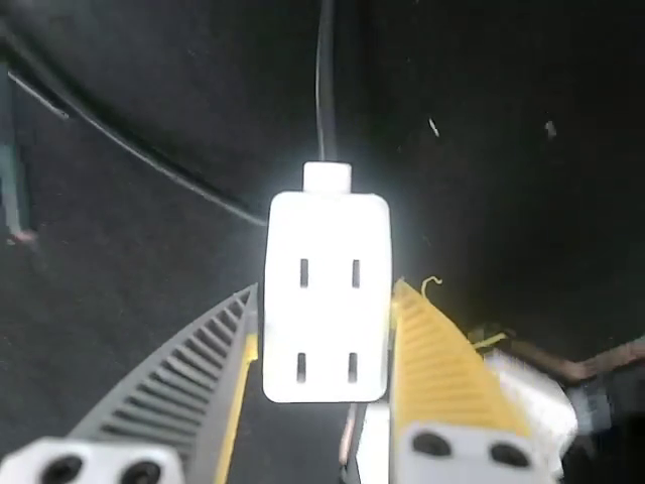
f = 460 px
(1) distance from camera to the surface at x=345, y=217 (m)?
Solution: 0.118 meters
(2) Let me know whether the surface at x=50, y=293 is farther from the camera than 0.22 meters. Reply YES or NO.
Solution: NO
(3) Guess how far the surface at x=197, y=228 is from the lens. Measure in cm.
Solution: 15.9 centimeters
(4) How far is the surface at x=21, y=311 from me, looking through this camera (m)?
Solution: 0.170 meters
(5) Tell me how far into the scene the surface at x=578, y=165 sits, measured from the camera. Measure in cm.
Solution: 15.9 centimeters
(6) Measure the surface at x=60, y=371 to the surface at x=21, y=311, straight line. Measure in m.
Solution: 0.032 meters
